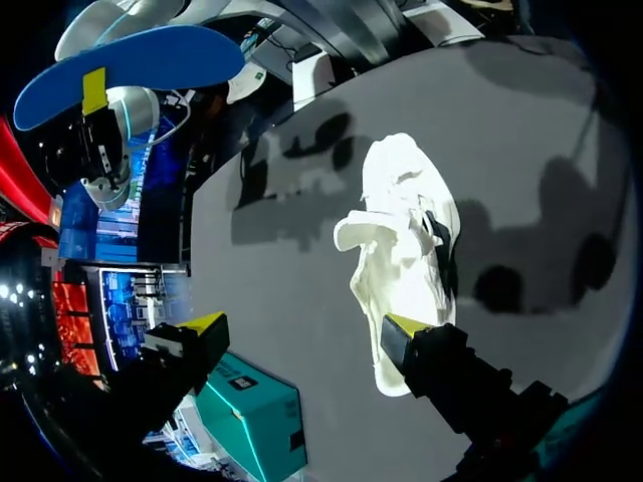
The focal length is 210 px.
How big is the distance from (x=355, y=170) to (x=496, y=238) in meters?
0.231

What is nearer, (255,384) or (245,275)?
(255,384)

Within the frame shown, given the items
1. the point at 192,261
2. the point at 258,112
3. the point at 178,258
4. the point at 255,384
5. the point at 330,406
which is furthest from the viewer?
the point at 178,258

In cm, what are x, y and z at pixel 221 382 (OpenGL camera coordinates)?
(-21.2, -32.2, -37.0)

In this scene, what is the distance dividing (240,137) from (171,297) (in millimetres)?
3571

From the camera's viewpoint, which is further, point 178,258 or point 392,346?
point 178,258

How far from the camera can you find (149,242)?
220.6cm

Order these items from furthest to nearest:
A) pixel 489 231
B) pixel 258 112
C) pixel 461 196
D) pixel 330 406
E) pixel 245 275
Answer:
pixel 258 112 → pixel 245 275 → pixel 330 406 → pixel 461 196 → pixel 489 231

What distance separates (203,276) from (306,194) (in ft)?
1.778

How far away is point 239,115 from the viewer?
226.9 cm

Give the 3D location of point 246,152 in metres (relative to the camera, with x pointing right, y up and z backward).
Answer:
(-0.193, 0.250, -0.544)

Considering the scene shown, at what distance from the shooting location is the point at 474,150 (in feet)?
0.654

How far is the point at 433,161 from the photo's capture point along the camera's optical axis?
0.784 ft

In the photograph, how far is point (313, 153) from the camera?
379mm

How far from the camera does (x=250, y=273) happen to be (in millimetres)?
485

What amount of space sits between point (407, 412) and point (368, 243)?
0.279 metres

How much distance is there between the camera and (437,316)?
15.4cm

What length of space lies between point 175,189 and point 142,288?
373.8 centimetres

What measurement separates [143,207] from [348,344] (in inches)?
120.56

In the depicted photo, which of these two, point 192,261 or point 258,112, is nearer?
point 192,261

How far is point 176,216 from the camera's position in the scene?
250.6 centimetres

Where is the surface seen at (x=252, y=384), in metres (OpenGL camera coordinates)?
(-0.138, -0.320, -0.380)

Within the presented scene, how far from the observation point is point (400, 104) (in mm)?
268
